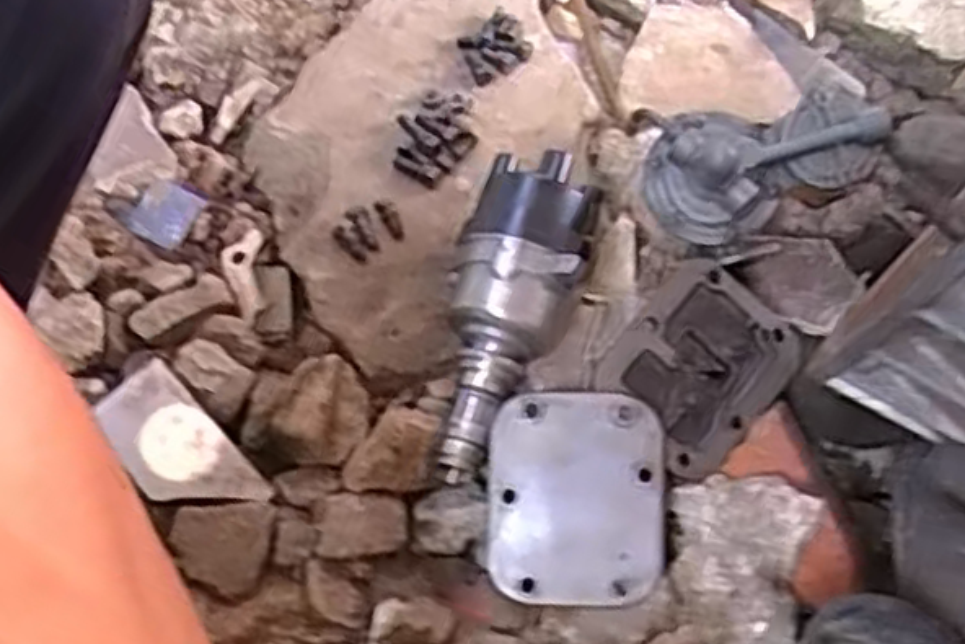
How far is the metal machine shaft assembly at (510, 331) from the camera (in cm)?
62.4
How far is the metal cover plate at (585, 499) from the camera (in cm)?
58.9
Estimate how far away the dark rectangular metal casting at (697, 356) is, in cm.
62.0
